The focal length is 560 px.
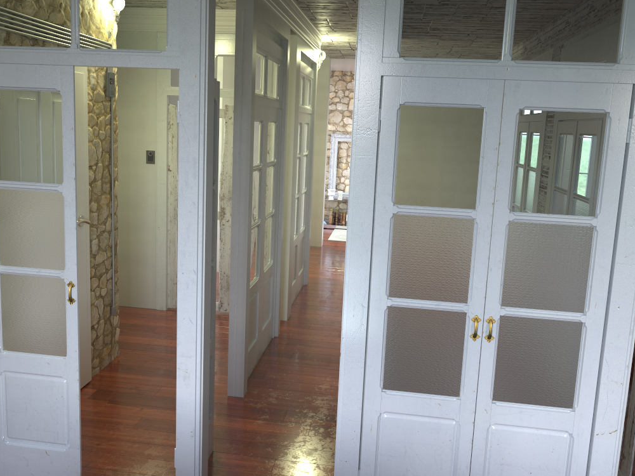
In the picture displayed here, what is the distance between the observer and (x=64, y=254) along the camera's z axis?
2793 mm

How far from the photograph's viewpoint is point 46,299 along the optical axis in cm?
285

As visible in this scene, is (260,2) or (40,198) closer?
(40,198)

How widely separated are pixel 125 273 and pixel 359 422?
3.85 meters

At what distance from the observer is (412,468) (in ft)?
9.02

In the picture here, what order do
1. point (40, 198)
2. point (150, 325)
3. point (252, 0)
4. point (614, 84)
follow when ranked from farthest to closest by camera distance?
point (150, 325) > point (252, 0) > point (40, 198) > point (614, 84)

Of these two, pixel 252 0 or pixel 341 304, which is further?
pixel 341 304

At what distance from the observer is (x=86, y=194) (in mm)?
3939

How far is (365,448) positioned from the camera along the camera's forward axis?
2749 millimetres

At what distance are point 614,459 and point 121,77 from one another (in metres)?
5.05

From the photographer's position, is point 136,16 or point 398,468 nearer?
point 136,16

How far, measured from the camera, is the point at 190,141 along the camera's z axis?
2567 millimetres

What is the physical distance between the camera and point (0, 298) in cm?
289

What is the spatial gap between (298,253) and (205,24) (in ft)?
13.5

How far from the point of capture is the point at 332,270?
25.3 ft

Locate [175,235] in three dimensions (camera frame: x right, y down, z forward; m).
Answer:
(-1.44, -0.02, 5.72)

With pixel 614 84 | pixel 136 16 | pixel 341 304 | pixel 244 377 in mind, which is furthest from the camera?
pixel 341 304

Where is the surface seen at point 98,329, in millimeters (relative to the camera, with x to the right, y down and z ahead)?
(-1667, 692, 4338)

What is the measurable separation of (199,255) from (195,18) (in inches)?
42.7

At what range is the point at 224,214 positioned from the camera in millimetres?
5610

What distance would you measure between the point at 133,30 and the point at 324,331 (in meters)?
3.57

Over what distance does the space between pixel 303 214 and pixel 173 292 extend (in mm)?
1788

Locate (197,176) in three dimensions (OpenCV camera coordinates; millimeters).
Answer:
(-558, -284, 2596)
